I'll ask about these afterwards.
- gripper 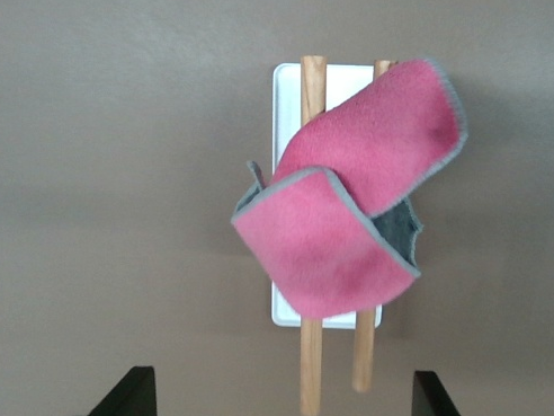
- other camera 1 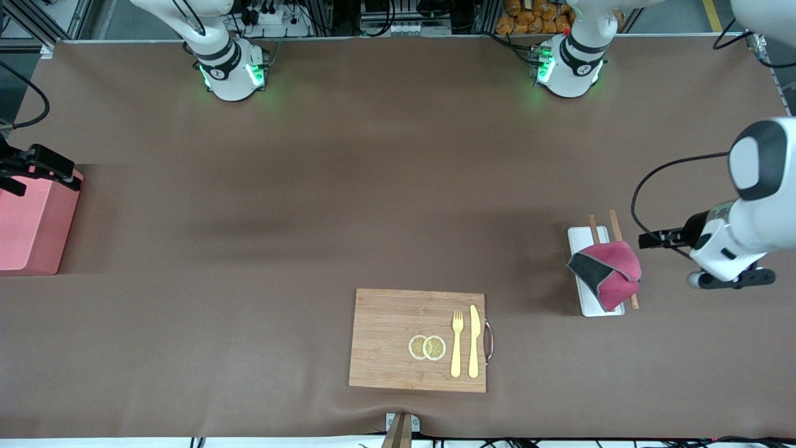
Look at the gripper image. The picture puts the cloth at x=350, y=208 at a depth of 24.3 centimeters.
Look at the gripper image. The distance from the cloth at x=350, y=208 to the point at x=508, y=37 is 22.2 centimeters.
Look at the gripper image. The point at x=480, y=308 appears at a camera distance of 40.6 centimeters.
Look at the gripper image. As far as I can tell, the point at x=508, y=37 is 34.1 centimeters from the camera.
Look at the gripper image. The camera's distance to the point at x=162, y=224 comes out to 41.2 centimeters.
